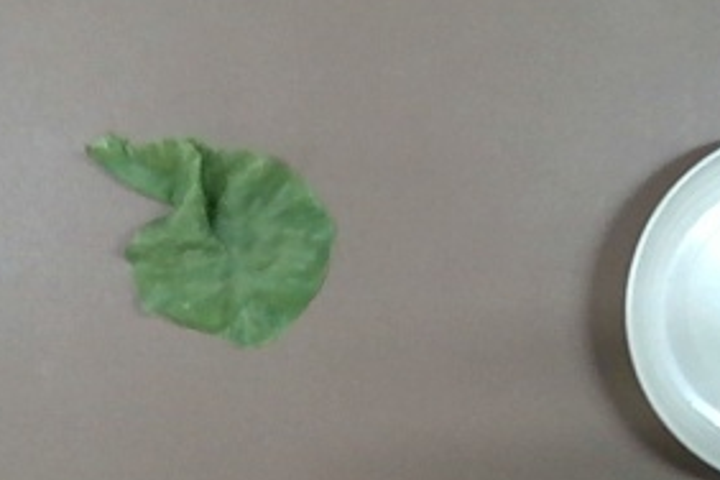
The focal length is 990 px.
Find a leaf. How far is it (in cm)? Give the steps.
Location: (231, 269)
Endpoints: (182, 324), (220, 152)
Size in the image = sqrt((220 - 182)**2 + (324 - 152)**2) = 176 px
True size ~ 9.8 cm
Depth = focal length * true size / size in the image = 990 * 9.8 / 176 = 55.1 cm
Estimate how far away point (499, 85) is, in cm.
55.2
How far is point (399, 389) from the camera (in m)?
0.554
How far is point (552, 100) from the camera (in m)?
0.552
